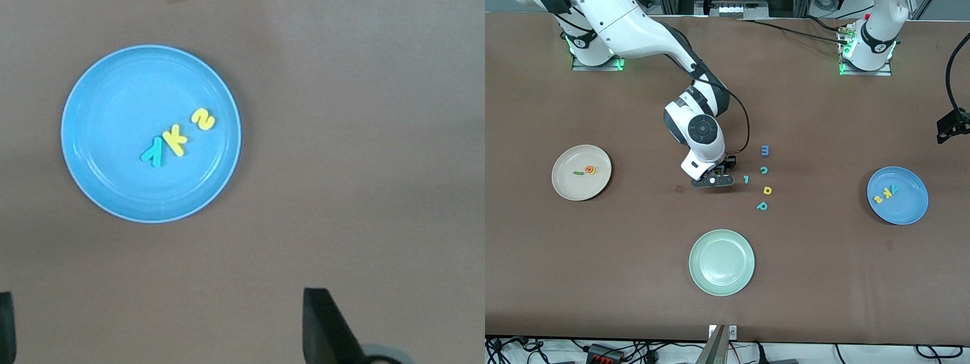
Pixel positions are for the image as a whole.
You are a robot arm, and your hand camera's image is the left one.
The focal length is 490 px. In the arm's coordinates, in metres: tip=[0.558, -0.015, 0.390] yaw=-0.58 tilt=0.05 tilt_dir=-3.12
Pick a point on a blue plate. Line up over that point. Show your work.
Blue plate: pixel (101, 161)
Where the gripper would land: (195, 130)
Error right in the picture ≈ -0.107 m
Error up in the picture ≈ -0.033 m
Picture right, in the arm's axes = (cos(yaw), sin(yaw)) = (cos(-0.58), sin(-0.58)) = (0.836, -0.548)
Picture up, in the arm's axes = (-sin(yaw), cos(yaw)) = (0.548, 0.836)
Move = error right × picture right + error up × picture up = -0.107 × (0.836, -0.548) + (-0.033) × (0.548, 0.836) = (-0.108, 0.031) m
Target = tip + move = (0.558, -0.015) + (-0.108, 0.031) = (0.450, 0.016) m
Length of the move = √((-0.108)² + 0.031²) = 0.112 m
Lined up already (within 0.02 m)? 0.112 ≥ 0.02, so no
